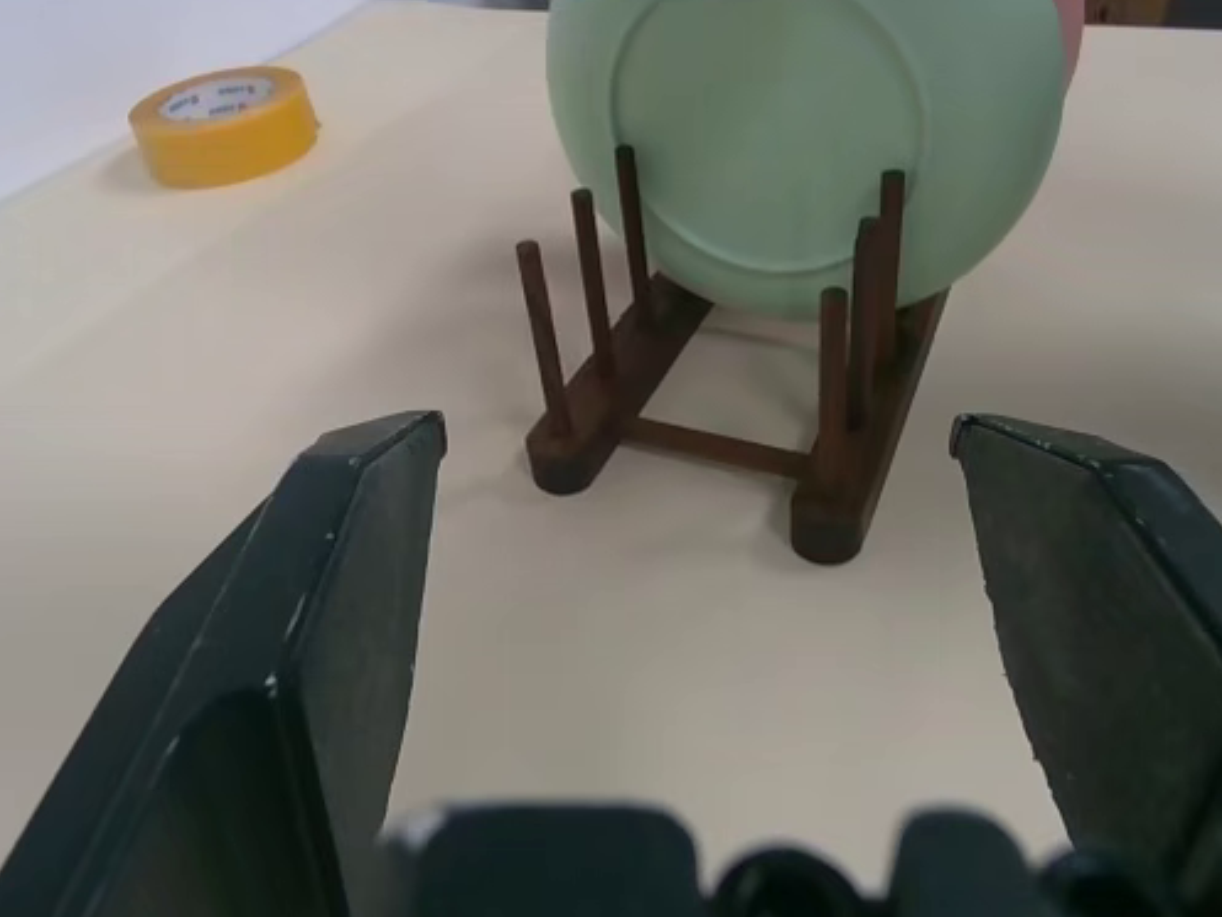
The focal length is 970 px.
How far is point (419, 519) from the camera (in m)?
0.09
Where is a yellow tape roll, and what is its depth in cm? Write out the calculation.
Location: (224, 124)
Edges: (137, 149), (312, 106)
Apparent span = sqrt((312 - 137)^2 + (149 - 106)^2) = 180 px
Actual span: about 10.2 cm
Depth = focal length * actual span / apparent span = 970 * 10.2 / 180 = 55.0 cm
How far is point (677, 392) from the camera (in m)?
0.36
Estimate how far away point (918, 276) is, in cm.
32.1
